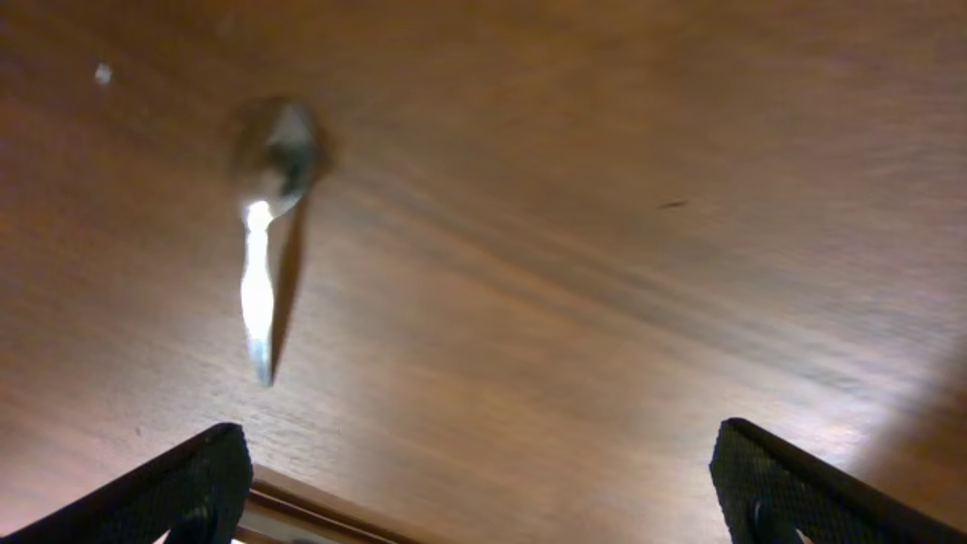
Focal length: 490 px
Which direction along each gripper axis, and how far, to get the fingertips on the spoon, in cm? Tell me briefly. -> Go 7.4 cm left, 3.6 cm up and 10.7 cm forward.
